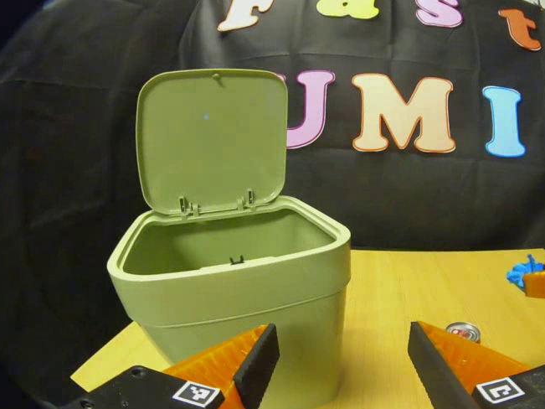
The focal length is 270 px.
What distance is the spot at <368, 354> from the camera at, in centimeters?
35.6cm
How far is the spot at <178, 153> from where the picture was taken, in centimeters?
28.6cm
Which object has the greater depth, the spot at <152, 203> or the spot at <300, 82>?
the spot at <300, 82>
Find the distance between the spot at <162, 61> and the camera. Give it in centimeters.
76.9cm
